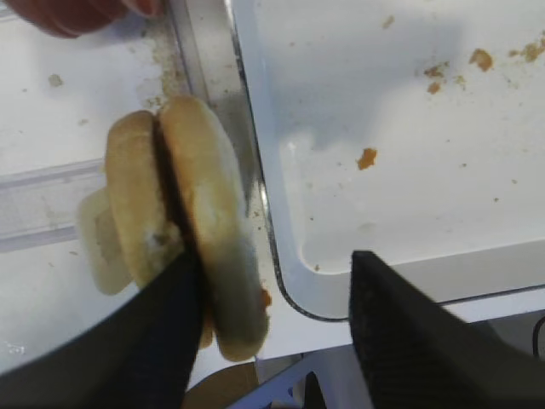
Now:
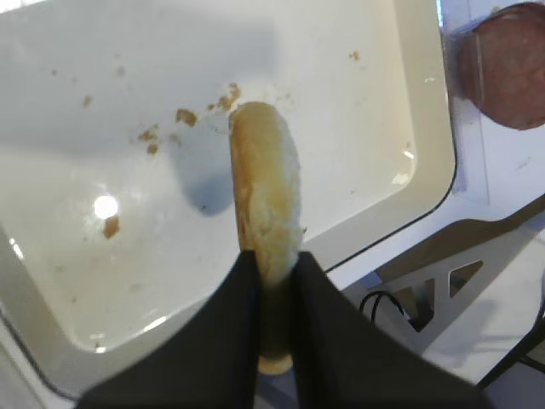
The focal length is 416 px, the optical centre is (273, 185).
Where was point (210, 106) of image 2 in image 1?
[512, 53]
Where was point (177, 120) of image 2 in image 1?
[471, 61]
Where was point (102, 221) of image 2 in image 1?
[361, 150]
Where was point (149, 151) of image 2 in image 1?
[430, 89]
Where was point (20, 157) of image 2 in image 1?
[313, 68]
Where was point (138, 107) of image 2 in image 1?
[436, 39]
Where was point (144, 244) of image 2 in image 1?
[390, 185]
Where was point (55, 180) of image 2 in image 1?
[335, 99]
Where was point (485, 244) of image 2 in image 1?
out of view
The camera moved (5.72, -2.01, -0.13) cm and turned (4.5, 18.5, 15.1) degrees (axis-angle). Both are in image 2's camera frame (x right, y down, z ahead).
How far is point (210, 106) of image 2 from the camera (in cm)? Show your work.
Same point in image 1: (512, 53)
Lens distortion: small
Without the rotation = (512, 53) rotated by (-4.5, -18.5, -15.1) degrees = (323, 66)
Disparity in x = 323 − 210 = 113 px
Pixels from centre = 323 − 273 = 50 px
Depth = (focal length × move right − pixels from centre × move ahead) ÷ disparity = (416 × 5.72 − 50 × (-0.13)) ÷ 113 = (2379.52 − (-6.5)) ÷ 113 = 2386.02 ÷ 113 = 21.1 cm
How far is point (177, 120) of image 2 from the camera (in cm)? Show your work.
Same point in image 1: (471, 61)
Lens distortion: small
Without the rotation = (471, 61) rotated by (-4.5, -18.5, -15.1) degrees = (293, 78)
Disparity in x = 293 − 177 = 116 px
Pixels from centre = 293 − 273 = 20 px
Depth = (focal length × move right − pixels from centre × move ahead) ÷ disparity = (416 × 5.72 − 20 × (-0.13)) ÷ 116 = (2379.52 − (-2.6)) ÷ 116 = 2382.12 ÷ 116 = 20.5 cm
